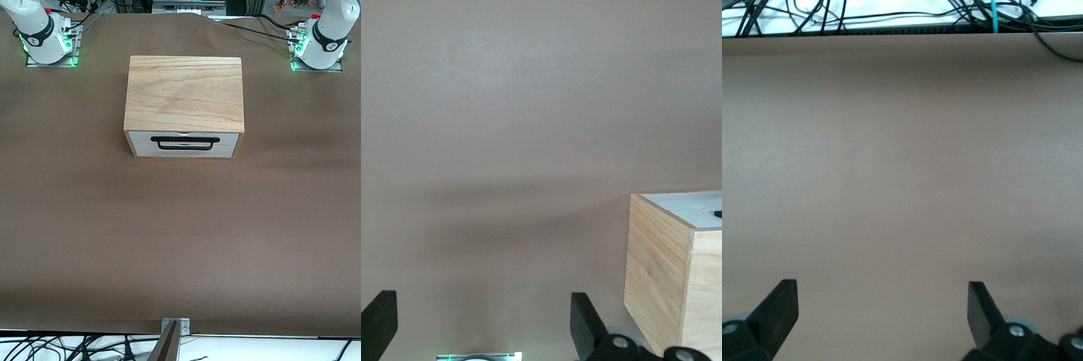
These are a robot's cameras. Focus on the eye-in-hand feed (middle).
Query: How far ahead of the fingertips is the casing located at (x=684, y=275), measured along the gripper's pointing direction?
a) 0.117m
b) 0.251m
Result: b) 0.251m
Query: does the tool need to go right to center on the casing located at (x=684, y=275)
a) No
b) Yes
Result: b) Yes
